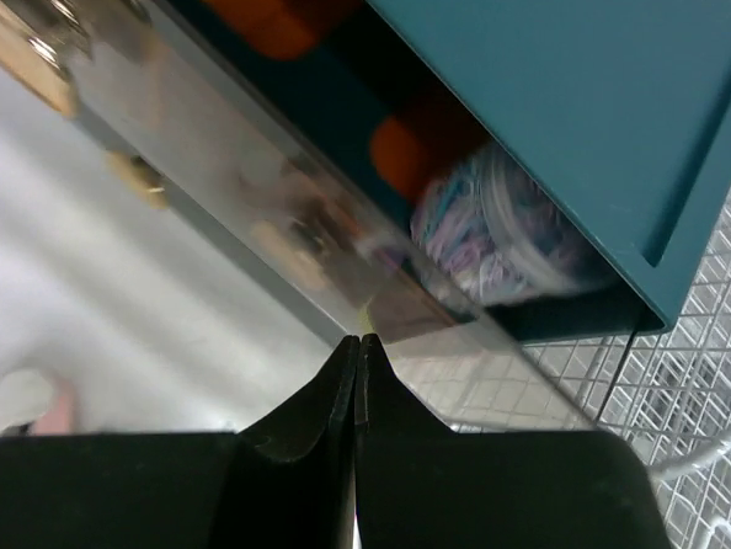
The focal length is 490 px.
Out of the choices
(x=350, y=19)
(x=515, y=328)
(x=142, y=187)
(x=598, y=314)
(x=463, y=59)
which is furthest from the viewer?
(x=142, y=187)

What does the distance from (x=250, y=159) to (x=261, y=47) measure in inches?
1.57

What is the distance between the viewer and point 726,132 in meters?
0.150

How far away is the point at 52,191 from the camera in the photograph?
280mm

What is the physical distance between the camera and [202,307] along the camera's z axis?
0.300 metres

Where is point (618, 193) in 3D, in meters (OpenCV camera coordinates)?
(0.066, -0.021, 0.126)

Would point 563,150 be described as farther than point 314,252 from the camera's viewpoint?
No

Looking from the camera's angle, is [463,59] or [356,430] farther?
[463,59]

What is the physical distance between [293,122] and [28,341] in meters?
0.199

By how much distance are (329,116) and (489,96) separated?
0.082m

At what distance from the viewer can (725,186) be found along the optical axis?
143 millimetres

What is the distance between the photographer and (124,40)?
0.176 metres

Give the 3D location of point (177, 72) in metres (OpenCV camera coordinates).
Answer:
(-0.065, -0.071, 0.171)

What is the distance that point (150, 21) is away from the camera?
0.159 m

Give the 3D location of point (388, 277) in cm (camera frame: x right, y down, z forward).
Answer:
(0.9, 0.1, 19.1)

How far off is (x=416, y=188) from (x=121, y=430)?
212 mm

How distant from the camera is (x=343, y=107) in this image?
0.184 m

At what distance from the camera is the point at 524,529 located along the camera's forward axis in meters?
0.029

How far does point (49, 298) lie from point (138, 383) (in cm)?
6.6

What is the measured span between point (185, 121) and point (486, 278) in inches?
5.22

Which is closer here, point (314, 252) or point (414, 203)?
point (414, 203)

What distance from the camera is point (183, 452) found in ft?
0.110

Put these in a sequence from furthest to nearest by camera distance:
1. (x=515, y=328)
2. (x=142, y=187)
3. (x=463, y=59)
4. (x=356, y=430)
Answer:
(x=142, y=187) > (x=515, y=328) > (x=463, y=59) > (x=356, y=430)
